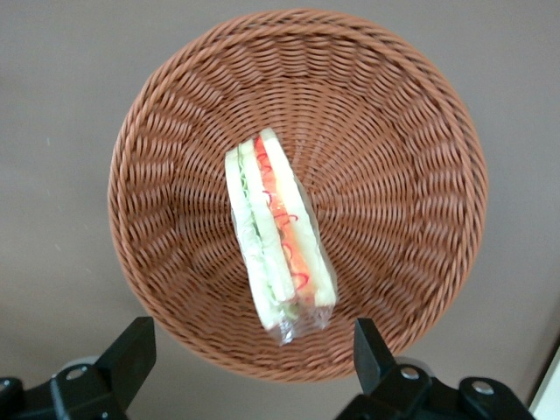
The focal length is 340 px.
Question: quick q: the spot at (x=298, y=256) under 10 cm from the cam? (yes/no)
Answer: no

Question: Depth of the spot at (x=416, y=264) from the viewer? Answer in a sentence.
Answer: From the viewpoint of this photo, the spot at (x=416, y=264) is 29.3 cm away.

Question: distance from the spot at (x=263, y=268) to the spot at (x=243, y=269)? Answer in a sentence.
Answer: Between the spot at (x=263, y=268) and the spot at (x=243, y=269), the distance is 9.7 cm.

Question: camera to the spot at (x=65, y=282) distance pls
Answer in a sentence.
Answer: The picture puts the spot at (x=65, y=282) at a depth of 32.9 cm.

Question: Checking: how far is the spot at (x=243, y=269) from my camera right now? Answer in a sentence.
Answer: The depth at the spot at (x=243, y=269) is 31.0 cm.

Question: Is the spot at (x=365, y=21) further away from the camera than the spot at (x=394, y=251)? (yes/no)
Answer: no

